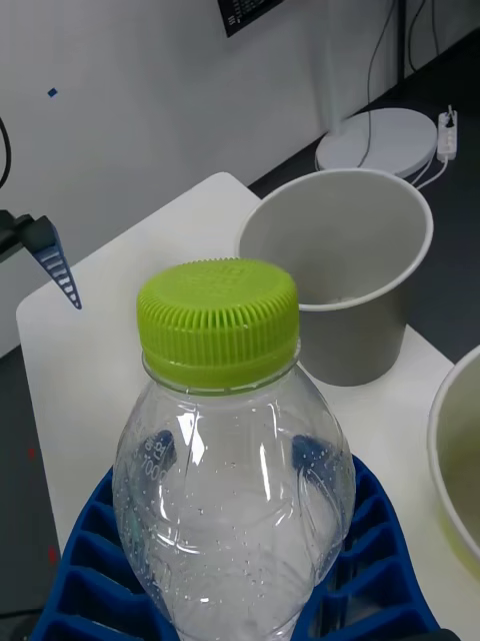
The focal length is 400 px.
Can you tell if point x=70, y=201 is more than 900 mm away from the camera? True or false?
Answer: True.
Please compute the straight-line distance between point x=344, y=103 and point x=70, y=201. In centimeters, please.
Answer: 149.7 cm.
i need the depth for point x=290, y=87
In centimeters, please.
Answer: 186.2 cm.
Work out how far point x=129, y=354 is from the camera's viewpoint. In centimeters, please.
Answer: 72.8 cm.
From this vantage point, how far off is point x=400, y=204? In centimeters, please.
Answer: 44.5 cm.
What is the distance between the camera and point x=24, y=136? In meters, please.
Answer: 1.417 m.
